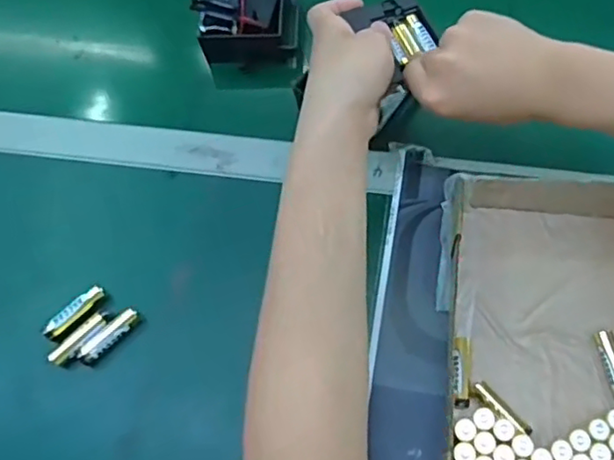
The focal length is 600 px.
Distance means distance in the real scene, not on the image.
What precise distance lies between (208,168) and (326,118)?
181 mm

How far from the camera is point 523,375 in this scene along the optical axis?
447 mm

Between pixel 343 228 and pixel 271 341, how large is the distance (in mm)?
84

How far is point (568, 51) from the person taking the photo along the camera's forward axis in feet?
1.208

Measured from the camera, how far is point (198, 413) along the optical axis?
502mm

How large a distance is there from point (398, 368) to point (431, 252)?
3.80 inches

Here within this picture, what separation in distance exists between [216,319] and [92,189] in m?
0.162

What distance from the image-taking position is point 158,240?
539 millimetres

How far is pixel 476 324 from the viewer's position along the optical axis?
1.529 ft

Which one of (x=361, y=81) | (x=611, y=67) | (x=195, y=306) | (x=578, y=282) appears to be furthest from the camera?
(x=195, y=306)

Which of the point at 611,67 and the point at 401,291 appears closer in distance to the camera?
the point at 611,67

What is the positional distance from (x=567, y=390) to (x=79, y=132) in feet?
1.583

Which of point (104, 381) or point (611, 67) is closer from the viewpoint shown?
point (611, 67)

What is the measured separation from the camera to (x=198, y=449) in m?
0.495

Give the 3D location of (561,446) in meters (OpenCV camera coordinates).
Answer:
(0.164, 0.138, 0.384)

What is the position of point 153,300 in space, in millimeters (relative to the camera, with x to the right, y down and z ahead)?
(-120, 54, 522)

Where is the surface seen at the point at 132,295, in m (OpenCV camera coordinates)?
(-0.137, 0.050, 0.526)

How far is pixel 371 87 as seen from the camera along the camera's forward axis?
1.368ft

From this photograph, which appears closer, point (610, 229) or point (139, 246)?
point (610, 229)

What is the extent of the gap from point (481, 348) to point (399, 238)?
112 mm

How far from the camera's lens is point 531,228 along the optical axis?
1.578ft

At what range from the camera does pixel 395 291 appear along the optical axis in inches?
19.41

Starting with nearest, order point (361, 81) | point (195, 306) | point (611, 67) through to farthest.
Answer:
point (611, 67) < point (361, 81) < point (195, 306)
